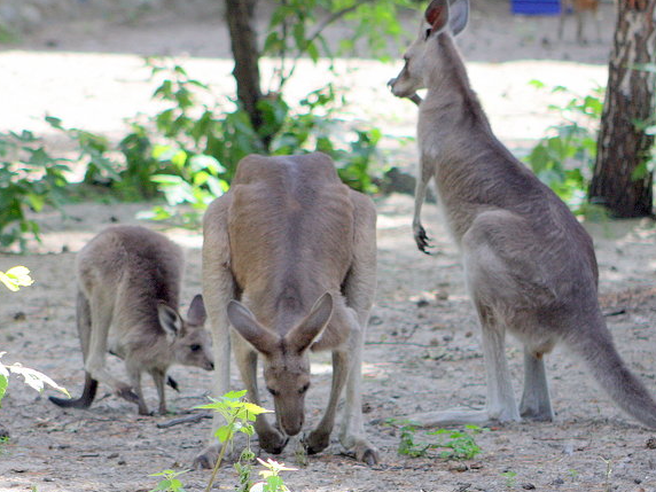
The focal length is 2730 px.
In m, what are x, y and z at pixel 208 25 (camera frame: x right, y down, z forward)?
(-1.51, -2.77, 34.29)

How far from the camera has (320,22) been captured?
32.7m

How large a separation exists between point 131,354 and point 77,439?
1.14m

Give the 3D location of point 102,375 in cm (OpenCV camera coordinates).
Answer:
(-92, 53, 1121)

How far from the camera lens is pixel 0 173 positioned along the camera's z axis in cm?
1609

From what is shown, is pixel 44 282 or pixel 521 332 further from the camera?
pixel 44 282

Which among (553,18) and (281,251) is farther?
(553,18)

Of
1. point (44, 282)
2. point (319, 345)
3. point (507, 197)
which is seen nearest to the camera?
point (319, 345)

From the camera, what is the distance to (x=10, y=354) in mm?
12588

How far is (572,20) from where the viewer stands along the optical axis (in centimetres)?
3585

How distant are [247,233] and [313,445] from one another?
797mm

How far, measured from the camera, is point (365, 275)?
9.97m

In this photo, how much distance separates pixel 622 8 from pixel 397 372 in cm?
576

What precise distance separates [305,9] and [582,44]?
1324 centimetres

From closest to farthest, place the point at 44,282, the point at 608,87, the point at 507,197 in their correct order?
the point at 507,197 → the point at 44,282 → the point at 608,87

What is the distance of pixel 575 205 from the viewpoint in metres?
17.9

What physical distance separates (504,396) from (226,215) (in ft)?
4.68

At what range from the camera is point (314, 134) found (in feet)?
72.8

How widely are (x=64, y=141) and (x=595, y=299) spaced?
13975 mm

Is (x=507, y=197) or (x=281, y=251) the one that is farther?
(x=507, y=197)

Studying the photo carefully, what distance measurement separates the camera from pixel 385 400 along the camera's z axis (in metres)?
11.4

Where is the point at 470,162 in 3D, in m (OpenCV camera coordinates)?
(0.61, -0.36, 11.62)

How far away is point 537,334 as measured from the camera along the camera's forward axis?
10.4 metres
